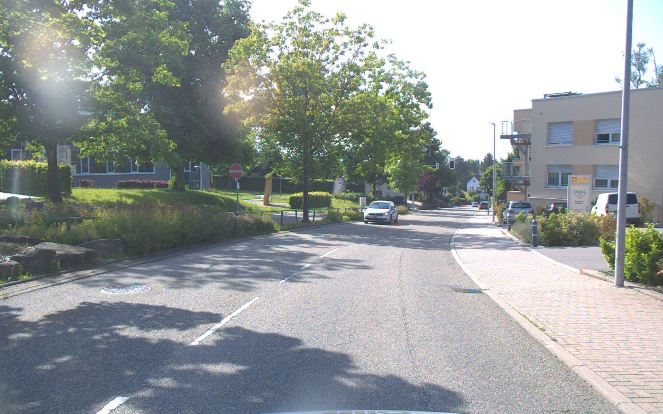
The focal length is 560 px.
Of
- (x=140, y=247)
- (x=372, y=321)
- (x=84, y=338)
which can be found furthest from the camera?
(x=140, y=247)

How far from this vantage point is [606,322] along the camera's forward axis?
281 inches

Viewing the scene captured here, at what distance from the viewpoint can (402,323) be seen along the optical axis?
7152 mm

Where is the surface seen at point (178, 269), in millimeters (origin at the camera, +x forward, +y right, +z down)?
(11800, -3347, 1326)

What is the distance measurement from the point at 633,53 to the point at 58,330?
964 centimetres

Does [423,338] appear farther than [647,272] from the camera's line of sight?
No

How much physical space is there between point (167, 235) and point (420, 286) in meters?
7.55

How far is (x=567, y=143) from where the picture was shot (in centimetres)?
3976

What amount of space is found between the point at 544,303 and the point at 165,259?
29.0 ft

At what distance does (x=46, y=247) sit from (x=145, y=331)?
562 centimetres

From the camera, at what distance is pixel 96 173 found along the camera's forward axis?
238ft

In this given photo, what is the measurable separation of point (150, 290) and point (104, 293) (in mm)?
769

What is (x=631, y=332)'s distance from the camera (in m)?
6.63

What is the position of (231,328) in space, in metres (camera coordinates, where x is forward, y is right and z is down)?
(6.72, -1.27, 1.43)

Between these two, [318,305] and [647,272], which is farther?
[647,272]

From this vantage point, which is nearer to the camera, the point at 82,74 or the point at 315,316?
the point at 315,316

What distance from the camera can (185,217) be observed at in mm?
16137

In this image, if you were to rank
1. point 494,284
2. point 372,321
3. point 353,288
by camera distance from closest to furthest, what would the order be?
point 372,321
point 353,288
point 494,284

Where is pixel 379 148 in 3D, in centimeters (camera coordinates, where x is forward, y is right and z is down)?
(4491, 342, -421)

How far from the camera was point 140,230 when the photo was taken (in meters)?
13.5

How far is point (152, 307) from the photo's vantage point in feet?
25.8

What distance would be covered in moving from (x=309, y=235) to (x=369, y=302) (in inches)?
557

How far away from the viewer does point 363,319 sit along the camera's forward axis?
7326 millimetres
